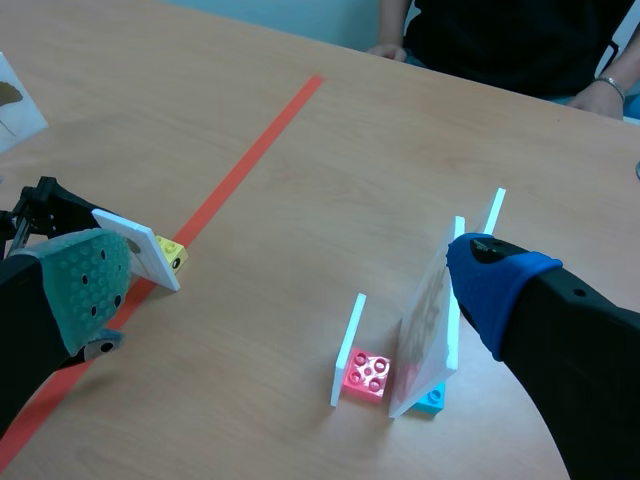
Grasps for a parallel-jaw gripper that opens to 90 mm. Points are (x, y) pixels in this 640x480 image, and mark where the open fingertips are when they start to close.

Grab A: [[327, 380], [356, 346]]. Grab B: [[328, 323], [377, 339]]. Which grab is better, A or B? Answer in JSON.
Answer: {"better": "B", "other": "finger_hits_object"}

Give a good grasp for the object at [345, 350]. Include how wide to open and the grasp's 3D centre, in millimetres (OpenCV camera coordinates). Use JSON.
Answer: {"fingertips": [[329, 339], [367, 351]], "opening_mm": 28, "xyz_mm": [15, 76, 276]}

